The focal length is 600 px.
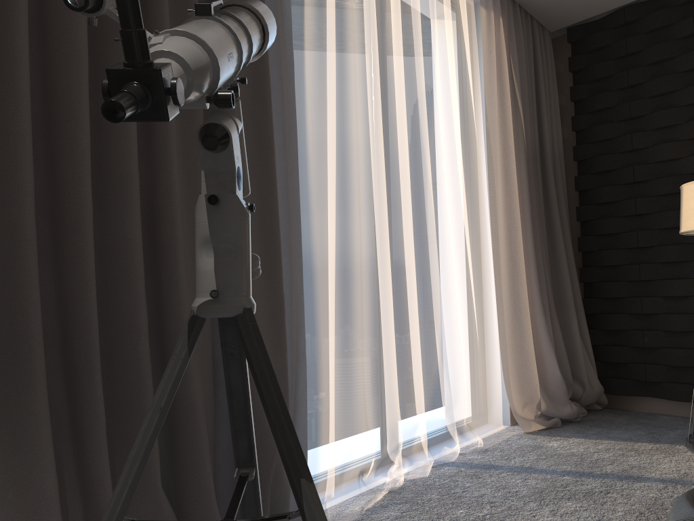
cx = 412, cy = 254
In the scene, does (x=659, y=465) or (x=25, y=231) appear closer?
(x=25, y=231)

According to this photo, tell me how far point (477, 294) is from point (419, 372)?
75 cm

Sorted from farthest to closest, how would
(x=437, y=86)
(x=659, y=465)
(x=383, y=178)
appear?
1. (x=437, y=86)
2. (x=659, y=465)
3. (x=383, y=178)

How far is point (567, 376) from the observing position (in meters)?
3.48

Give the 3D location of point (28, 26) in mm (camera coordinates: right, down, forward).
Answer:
(-894, -532, 1390)

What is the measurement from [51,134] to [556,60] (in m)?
3.47

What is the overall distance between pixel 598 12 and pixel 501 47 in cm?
87

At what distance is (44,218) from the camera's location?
1363 millimetres

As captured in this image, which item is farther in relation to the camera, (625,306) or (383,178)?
(625,306)

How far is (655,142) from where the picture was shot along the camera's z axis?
11.7 feet

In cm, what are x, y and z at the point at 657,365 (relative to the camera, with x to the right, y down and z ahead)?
(144, 65, 351)

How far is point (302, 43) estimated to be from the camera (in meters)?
2.13

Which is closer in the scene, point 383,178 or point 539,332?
point 383,178

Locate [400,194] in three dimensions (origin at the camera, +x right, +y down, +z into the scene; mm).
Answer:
(-49, -252, 2495)

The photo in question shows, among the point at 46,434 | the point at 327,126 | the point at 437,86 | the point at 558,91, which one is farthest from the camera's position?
the point at 558,91

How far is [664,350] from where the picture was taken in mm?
3481

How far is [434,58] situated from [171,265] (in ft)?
5.86

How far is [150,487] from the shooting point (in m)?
1.37

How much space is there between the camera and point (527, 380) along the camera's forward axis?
10.7 feet

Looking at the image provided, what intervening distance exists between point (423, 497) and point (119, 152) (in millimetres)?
1591

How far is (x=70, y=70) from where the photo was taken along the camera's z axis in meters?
1.35

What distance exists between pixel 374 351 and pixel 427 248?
56 centimetres

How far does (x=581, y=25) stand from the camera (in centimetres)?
391
